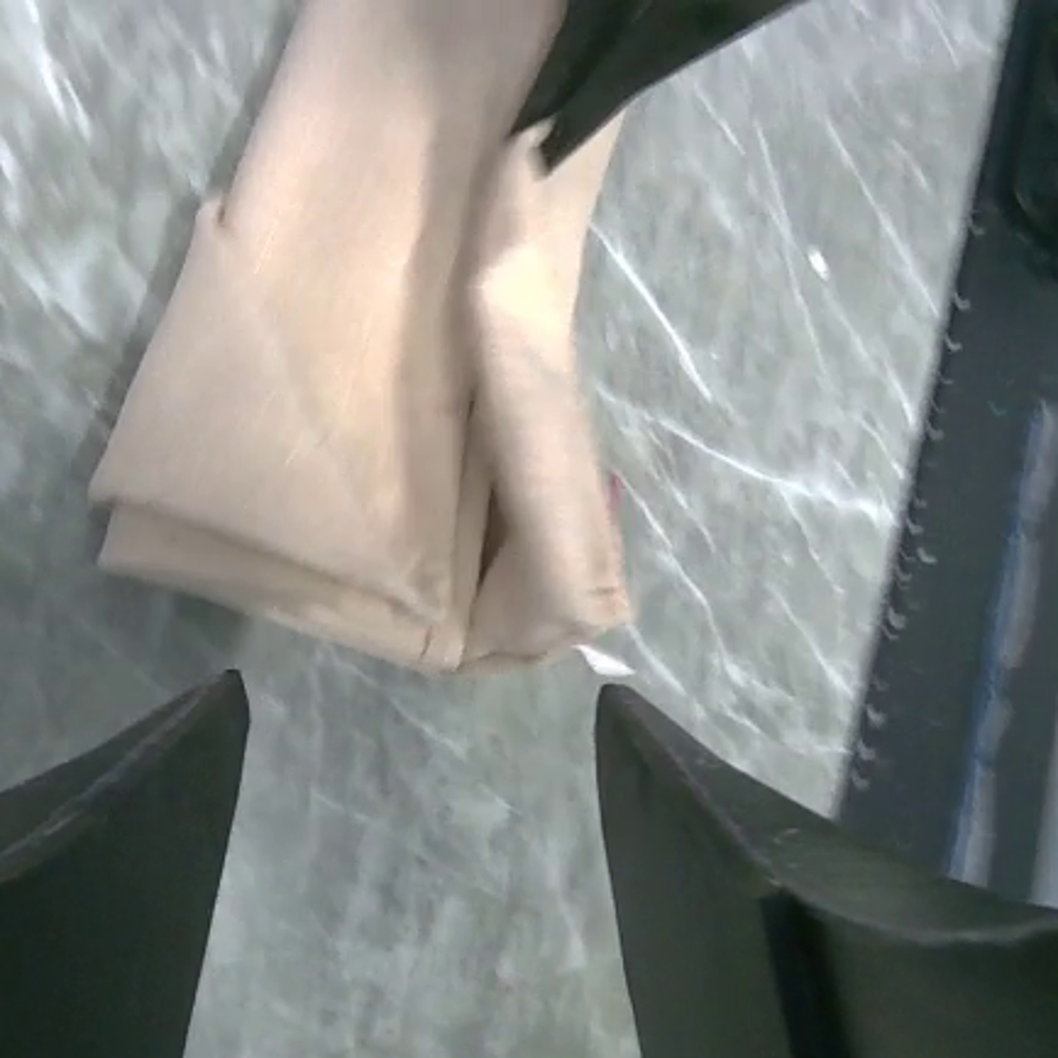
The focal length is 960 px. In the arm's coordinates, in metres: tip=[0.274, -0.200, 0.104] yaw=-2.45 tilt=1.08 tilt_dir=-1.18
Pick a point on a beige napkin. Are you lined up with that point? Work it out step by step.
Beige napkin: at (353, 458)
Spot straight below the gripper: (244, 706)
Error right in the picture ≈ 0.019 m
Error up in the picture ≈ 0.060 m
Picture right, in the arm's axes = (cos(yaw), sin(yaw)) = (cos(-2.45), sin(-2.45)) = (-0.770, -0.638)
Picture up, in the arm's axes = (-sin(yaw), cos(yaw)) = (0.638, -0.770)
Move = error right × picture right + error up × picture up = 0.019 × (-0.770, -0.638) + 0.060 × (0.638, -0.770) = (0.024, -0.058) m
New position = tip + move = (0.274, -0.200) + (0.024, -0.058) = (0.298, -0.258) m
Distance to move = √(0.024² + (-0.058)²) = 0.063 m
Lined up (within 0.02 m)? 0.063 ≥ 0.02, so no
